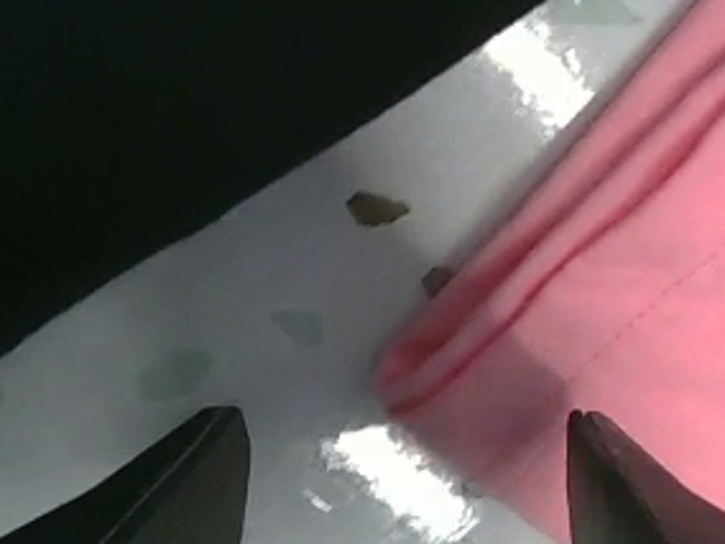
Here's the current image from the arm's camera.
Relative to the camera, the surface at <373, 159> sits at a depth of 14.3 centimetres.
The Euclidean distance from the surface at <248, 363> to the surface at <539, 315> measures 4.5 centimetres.
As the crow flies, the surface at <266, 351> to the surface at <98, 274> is 5.3 centimetres.
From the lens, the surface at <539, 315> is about 15.3 centimetres away.
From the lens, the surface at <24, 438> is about 15.0 centimetres away.
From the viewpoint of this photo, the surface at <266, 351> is 15.0 centimetres away.
